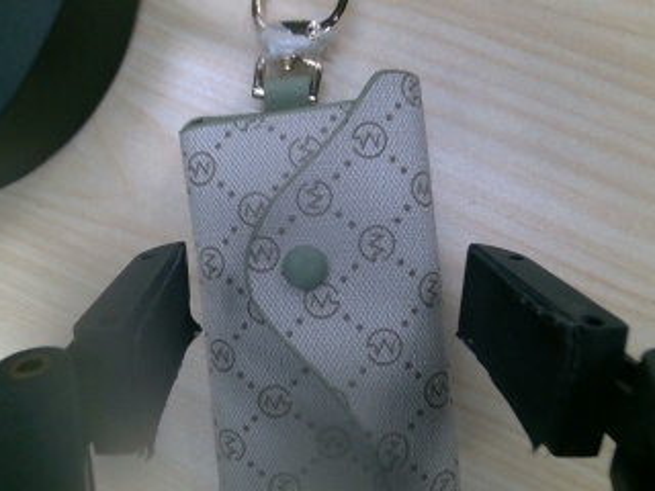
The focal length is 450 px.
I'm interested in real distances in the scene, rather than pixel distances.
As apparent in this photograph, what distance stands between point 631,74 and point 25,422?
155mm

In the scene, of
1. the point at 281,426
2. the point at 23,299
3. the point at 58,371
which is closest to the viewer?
the point at 58,371

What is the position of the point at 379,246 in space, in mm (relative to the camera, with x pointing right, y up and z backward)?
(12, 0, -103)

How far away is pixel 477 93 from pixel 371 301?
6.8 centimetres

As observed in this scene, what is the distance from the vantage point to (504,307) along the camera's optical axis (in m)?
0.084

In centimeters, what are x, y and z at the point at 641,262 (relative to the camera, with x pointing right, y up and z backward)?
(8.4, -0.5, -12.8)

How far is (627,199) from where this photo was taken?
0.127 m

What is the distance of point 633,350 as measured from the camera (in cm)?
12.9

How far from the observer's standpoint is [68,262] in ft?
0.429

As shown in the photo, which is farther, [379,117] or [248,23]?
[248,23]

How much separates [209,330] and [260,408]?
23mm

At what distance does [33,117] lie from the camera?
0.109 meters

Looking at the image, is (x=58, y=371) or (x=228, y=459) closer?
(x=58, y=371)

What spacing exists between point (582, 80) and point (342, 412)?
108mm

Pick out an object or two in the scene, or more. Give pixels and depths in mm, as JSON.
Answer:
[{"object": "metal clasp", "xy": [291, 39], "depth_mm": 117}, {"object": "grey monogram key pouch", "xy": [334, 174], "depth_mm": 102}]

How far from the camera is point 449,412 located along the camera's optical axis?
10.9 centimetres

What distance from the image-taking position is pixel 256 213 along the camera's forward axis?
10.6cm

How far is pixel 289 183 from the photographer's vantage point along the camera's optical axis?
0.333 feet
